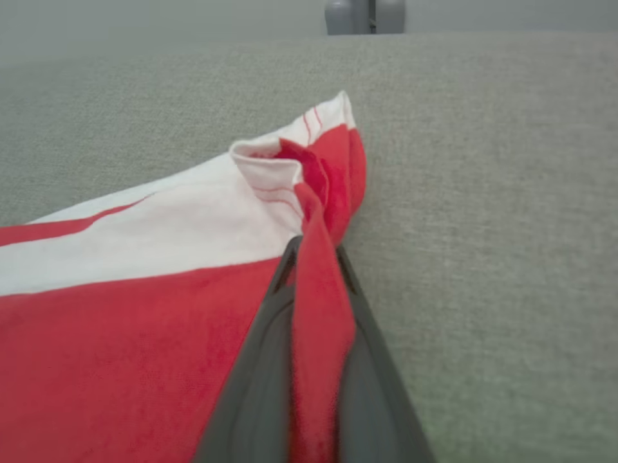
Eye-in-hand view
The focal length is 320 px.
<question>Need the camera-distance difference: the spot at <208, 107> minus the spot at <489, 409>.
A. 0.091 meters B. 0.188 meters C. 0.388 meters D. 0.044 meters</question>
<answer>A.</answer>
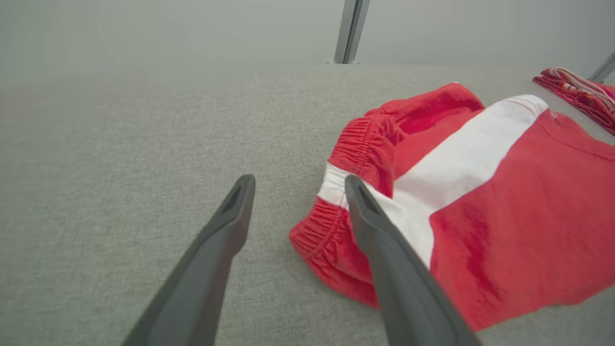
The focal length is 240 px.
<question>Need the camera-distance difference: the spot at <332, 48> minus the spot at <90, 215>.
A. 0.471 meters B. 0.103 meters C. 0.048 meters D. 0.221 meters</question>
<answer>A.</answer>
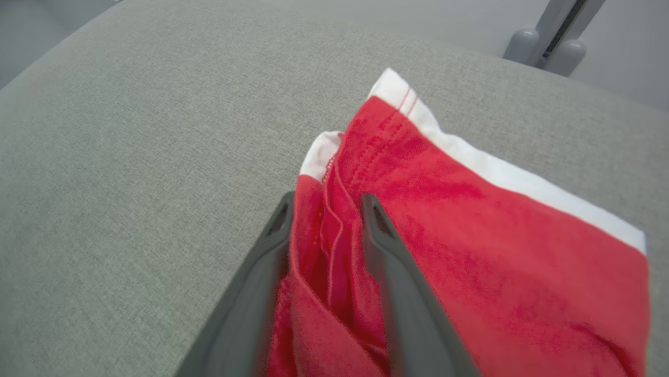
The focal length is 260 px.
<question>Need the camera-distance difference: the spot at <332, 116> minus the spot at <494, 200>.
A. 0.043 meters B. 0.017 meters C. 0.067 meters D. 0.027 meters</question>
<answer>C.</answer>
